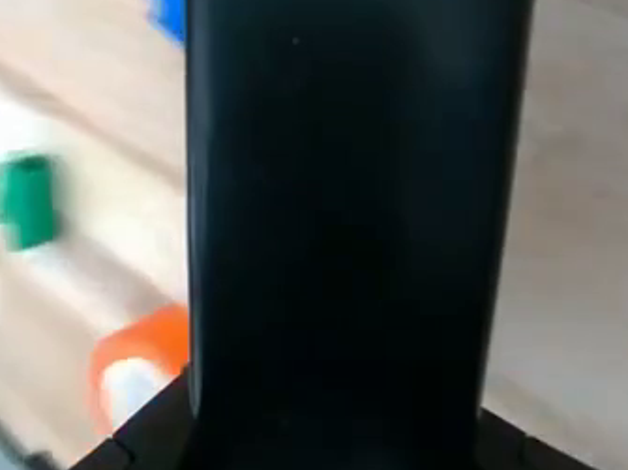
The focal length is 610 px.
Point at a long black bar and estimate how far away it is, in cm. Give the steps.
Pixel: (358, 34)
Opposite edges: (192, 275), (495, 277)
Size in the image = sqrt((495 - 192)^2 + (277 - 275)^2) = 303 px
True size ≈ 3.0 cm
Depth = focal length * true size / size in the image = 610 * 3.0 / 303 = 6.0 cm
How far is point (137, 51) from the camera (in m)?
0.187
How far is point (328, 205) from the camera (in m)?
0.060
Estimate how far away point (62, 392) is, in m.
0.304
